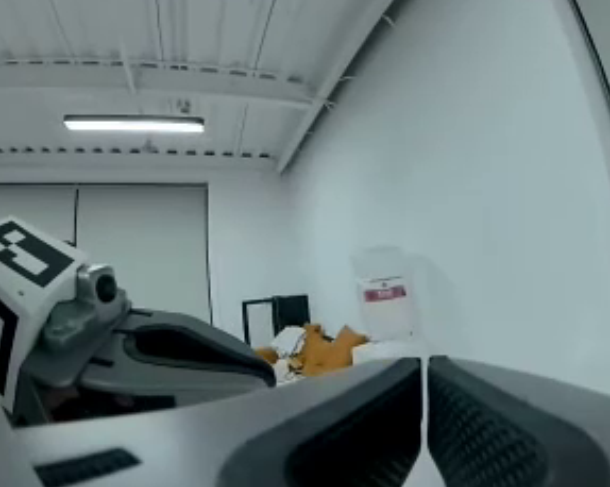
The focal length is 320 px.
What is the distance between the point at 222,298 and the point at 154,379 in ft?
13.523

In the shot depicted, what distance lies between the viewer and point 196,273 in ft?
13.964

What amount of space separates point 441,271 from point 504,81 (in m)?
0.856

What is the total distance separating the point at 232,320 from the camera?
162.57 inches

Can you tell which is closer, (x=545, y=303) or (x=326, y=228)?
(x=545, y=303)

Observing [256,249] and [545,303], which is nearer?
[545,303]

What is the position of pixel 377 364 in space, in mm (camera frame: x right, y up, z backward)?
(22, -41, -103)

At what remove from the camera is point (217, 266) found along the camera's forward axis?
4.186m

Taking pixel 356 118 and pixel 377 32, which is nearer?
pixel 377 32

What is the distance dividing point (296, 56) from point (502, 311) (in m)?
2.229

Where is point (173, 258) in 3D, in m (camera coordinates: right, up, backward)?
(-1.669, -0.200, -4.238)

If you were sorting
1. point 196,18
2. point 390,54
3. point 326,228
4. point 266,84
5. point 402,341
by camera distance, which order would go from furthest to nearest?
point 326,228 > point 266,84 > point 196,18 > point 390,54 > point 402,341

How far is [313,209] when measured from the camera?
3.271 m

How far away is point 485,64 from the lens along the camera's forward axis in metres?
0.972

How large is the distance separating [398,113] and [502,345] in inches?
50.82

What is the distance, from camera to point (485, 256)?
1077 millimetres

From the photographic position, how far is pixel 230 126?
11.255 ft

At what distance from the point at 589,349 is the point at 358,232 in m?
1.674

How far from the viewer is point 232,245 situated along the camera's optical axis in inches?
166.40

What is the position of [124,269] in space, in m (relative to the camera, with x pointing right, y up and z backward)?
(-2.287, -0.343, -4.146)

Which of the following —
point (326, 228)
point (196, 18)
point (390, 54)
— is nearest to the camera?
point (390, 54)

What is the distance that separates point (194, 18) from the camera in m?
1.868

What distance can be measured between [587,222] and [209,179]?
4.210 meters
